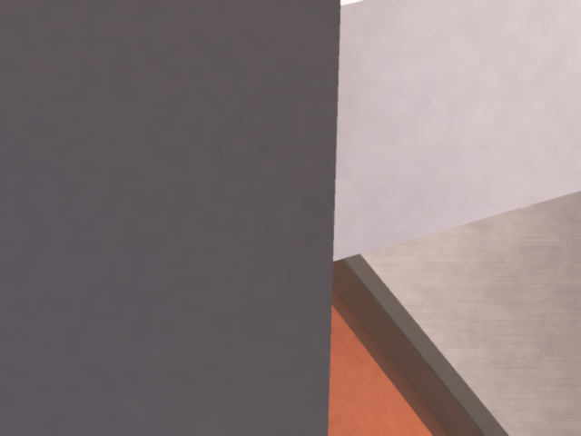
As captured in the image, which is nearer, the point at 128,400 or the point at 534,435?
the point at 128,400

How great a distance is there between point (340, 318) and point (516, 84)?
33.3 centimetres

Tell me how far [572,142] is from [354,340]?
29.5cm

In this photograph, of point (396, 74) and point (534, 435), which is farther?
point (534, 435)

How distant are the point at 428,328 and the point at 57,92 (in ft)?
2.177

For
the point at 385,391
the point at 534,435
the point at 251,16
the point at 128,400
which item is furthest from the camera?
the point at 534,435

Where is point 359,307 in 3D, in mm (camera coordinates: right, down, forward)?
(39, 50, 1028)

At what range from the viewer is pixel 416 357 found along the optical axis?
3.191 feet

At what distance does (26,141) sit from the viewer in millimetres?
610

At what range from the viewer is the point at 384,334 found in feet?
3.297

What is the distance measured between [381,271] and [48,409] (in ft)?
2.050

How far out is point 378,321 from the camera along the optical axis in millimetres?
1008

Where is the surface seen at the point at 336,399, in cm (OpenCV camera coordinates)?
(2.7, 10.6, 107.6)

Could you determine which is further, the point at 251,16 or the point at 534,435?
the point at 534,435

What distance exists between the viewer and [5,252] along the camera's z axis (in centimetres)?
63.2

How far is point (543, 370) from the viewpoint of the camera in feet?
3.945

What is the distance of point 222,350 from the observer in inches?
27.69

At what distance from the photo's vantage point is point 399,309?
998 mm

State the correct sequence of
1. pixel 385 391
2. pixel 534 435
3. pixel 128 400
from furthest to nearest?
pixel 534 435
pixel 385 391
pixel 128 400

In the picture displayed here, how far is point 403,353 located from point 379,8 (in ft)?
1.134

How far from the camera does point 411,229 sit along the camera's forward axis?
748 millimetres

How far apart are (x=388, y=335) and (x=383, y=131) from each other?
11.99 inches

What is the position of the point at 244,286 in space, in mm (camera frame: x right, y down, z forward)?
(-17, 26, 690)
